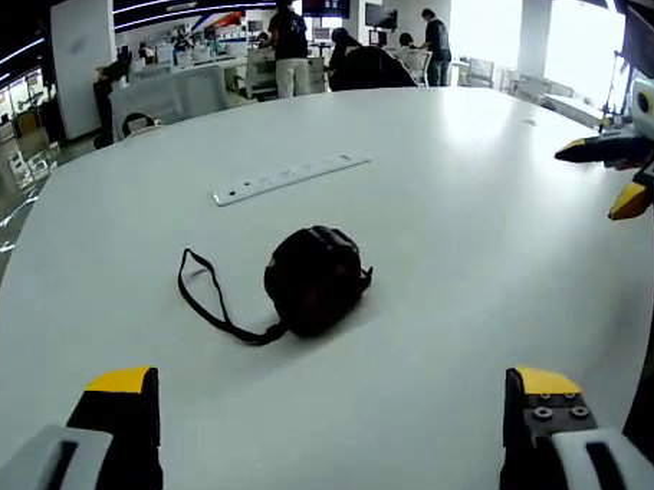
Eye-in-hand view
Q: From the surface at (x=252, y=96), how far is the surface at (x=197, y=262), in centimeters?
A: 290.5 cm or so.
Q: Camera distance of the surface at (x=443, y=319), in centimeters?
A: Looks like 28.4 cm.
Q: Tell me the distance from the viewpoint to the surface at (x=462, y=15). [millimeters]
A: 4196 mm or so.
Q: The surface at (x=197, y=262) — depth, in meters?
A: It's 0.351 m away.
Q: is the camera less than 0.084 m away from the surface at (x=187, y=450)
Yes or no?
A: No.
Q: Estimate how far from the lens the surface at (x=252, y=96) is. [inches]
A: 108.3 in, roughly.
